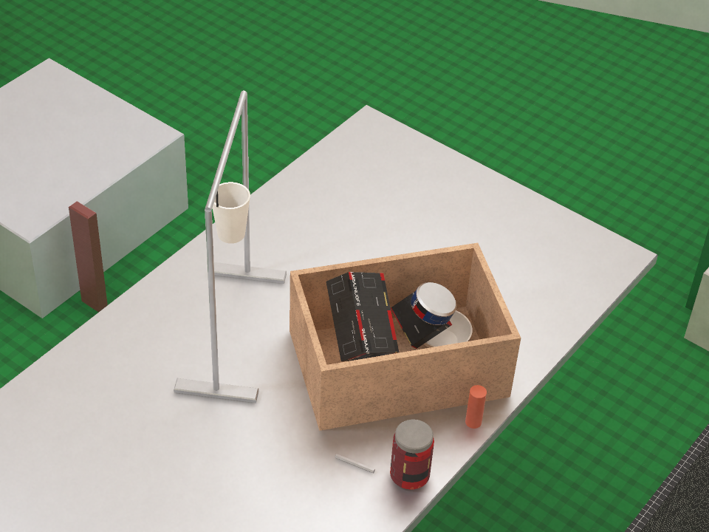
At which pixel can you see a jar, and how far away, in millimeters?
(412, 454), 2484 millimeters

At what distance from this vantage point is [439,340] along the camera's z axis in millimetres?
2813

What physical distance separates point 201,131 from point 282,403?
80.54 inches

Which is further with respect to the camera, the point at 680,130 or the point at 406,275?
the point at 680,130

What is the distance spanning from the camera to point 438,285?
272.4 centimetres

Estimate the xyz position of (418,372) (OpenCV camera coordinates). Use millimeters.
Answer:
(118, 196, 2598)

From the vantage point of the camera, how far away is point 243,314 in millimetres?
2851

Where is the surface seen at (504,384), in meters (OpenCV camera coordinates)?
(0.288, 0.227, 2.691)

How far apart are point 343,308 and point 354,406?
0.19 meters

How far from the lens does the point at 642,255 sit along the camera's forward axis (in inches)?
118.92

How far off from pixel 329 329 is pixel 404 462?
41.9cm

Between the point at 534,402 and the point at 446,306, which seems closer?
the point at 446,306

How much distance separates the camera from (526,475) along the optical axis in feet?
11.95

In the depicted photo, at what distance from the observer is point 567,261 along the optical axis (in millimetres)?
2999

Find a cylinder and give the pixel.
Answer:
(475, 406)

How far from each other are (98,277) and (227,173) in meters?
0.70

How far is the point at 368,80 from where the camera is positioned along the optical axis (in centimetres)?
480.7

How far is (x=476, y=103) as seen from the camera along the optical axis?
4.74m

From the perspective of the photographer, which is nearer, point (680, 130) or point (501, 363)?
point (501, 363)
